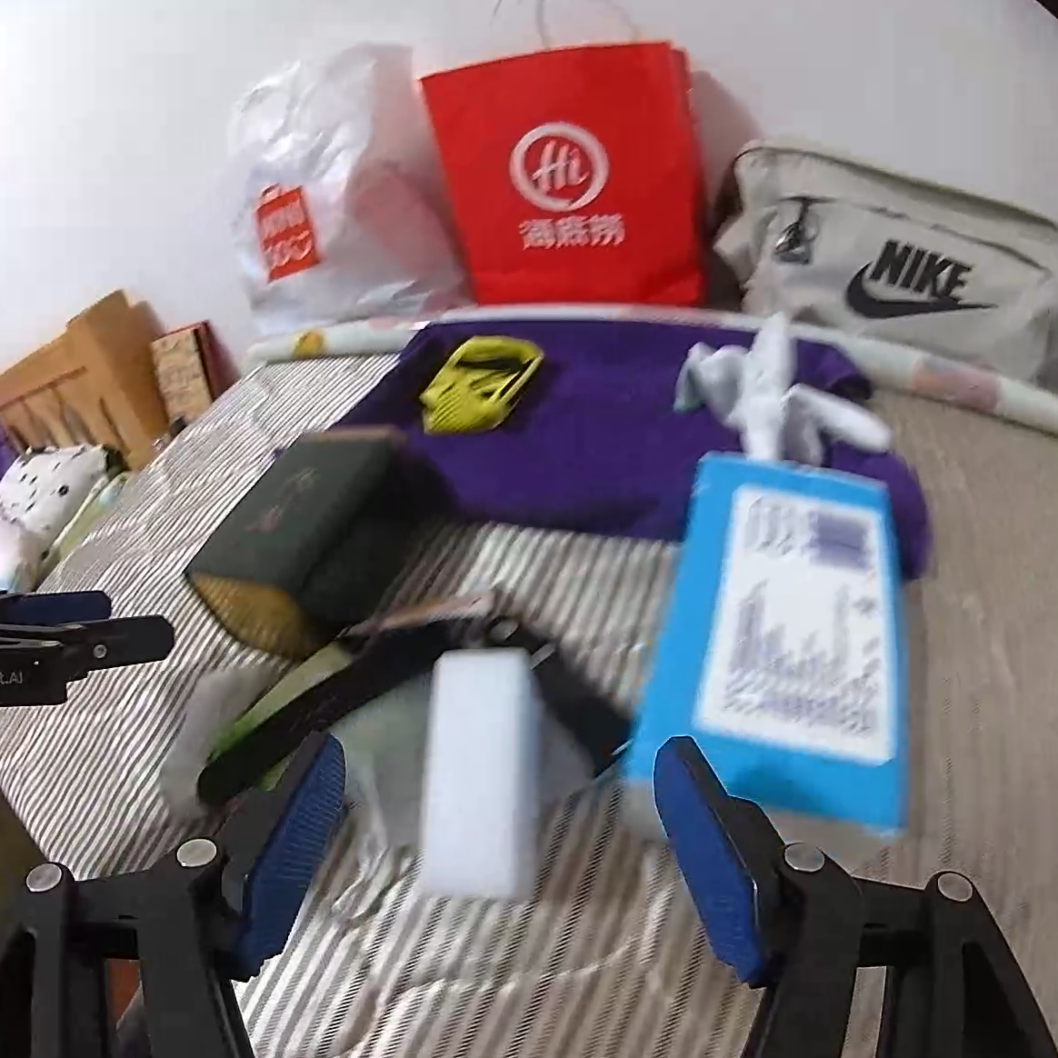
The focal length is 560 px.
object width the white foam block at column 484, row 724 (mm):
34
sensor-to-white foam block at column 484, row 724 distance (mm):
168
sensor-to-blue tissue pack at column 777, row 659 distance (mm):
161
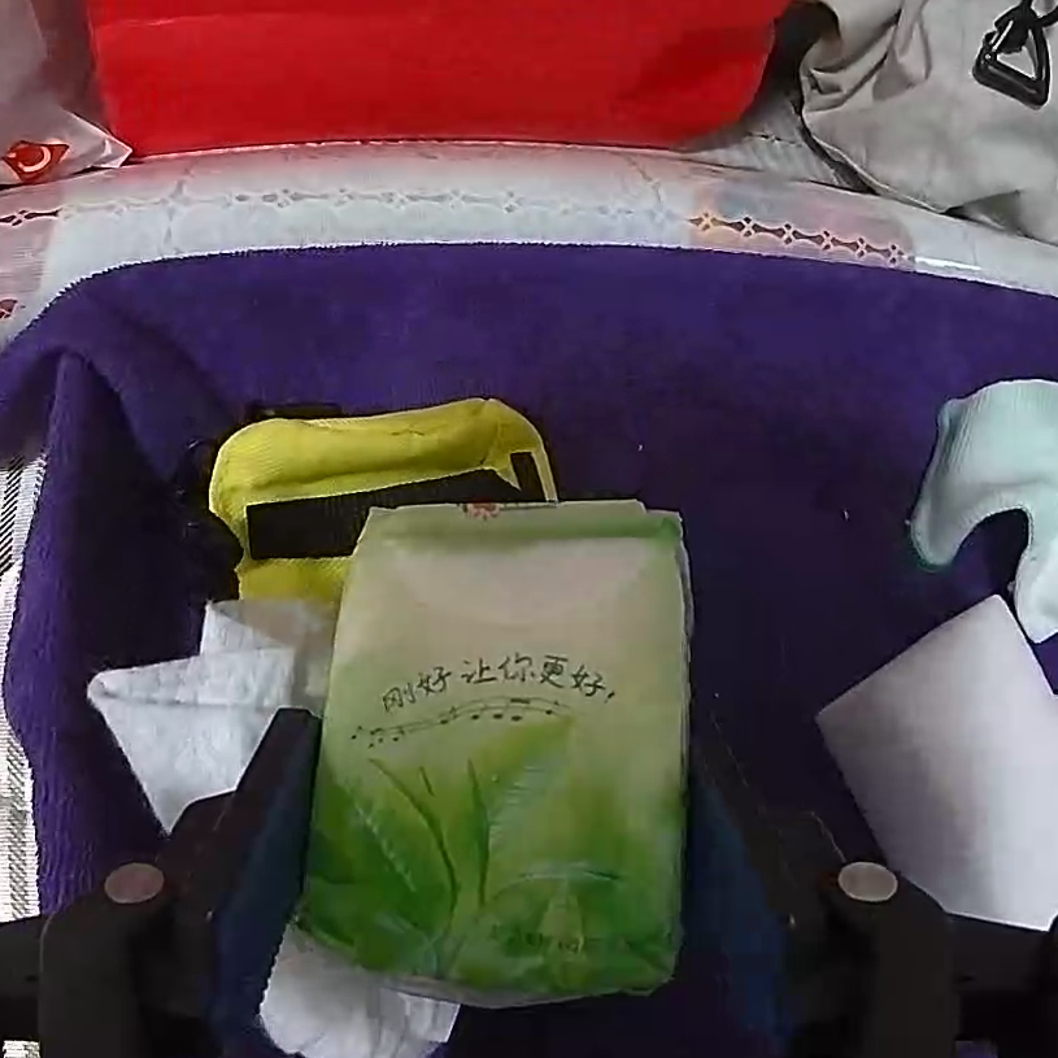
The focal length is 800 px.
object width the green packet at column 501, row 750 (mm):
50
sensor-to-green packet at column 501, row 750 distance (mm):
102
